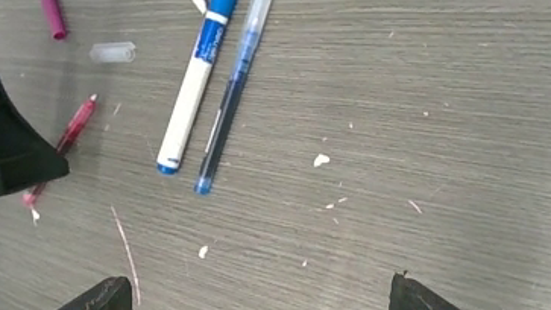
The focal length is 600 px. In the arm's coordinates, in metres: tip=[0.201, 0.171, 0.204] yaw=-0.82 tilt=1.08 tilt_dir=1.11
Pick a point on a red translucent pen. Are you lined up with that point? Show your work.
Red translucent pen: at (87, 108)
Where the gripper would land, going straight down: (465, 277)
Offset right in the picture ≈ -0.286 m
Offset up in the picture ≈ 0.133 m
Picture right, in the arm's axes = (cos(yaw), sin(yaw)) = (cos(-0.82), sin(-0.82)) = (0.682, -0.731)
Picture up, in the arm's axes = (-sin(yaw), cos(yaw)) = (0.731, 0.682)
Move = offset right × picture right + offset up × picture up = -0.286 × (0.682, -0.731) + 0.133 × (0.731, 0.682) = (-0.098, 0.300) m
Goal = tip + move = (0.201, 0.171) + (-0.098, 0.300) = (0.103, 0.471) m
Distance to move = √((-0.098)² + 0.300²) = 0.316 m
Lined up (within 0.02 m)? 0.316 ≥ 0.02, so no
